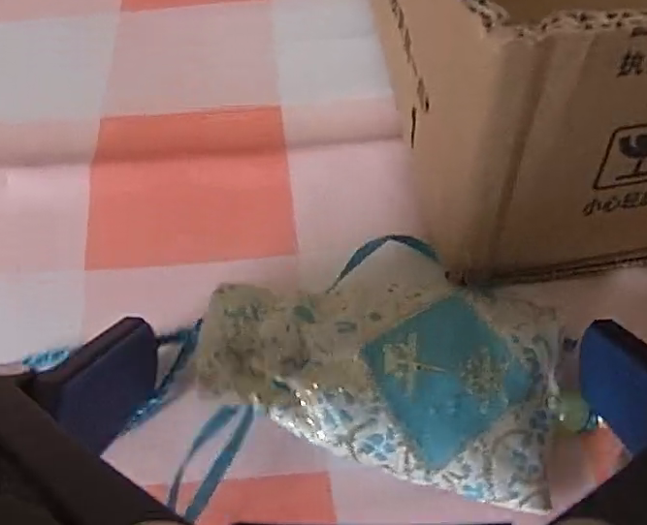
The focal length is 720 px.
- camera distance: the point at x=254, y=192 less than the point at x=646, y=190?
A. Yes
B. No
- B.
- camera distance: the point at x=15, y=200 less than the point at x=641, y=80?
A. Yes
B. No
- B.
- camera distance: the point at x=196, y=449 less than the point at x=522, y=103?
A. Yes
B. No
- B.
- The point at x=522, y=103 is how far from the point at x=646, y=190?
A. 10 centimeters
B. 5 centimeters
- B.
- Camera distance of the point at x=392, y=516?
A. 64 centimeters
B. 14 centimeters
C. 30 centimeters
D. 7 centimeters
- B.
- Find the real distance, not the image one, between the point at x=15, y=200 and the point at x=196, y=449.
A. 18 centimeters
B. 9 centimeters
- B.
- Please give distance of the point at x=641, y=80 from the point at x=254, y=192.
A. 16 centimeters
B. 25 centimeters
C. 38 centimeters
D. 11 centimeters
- D.
